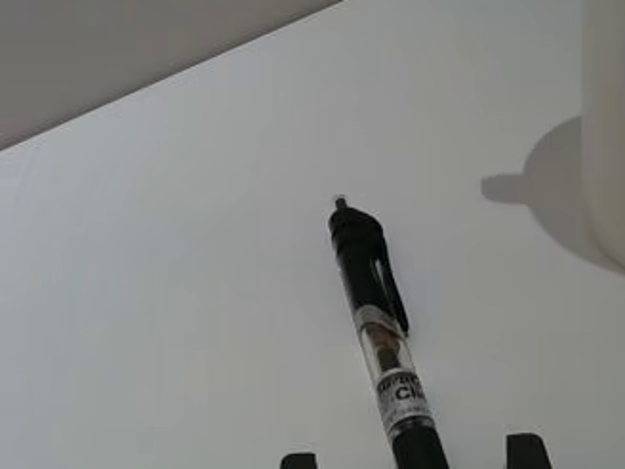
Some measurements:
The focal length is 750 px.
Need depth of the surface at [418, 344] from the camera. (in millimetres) The surface at [418, 344] sits about 219 millimetres away.
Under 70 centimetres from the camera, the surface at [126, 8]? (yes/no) Yes
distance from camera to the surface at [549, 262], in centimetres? About 23.4 centimetres.
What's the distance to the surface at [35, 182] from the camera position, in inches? About 11.6 inches.
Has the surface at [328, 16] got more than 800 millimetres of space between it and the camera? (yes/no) No
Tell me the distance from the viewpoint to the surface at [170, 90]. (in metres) The depth is 0.330 metres.
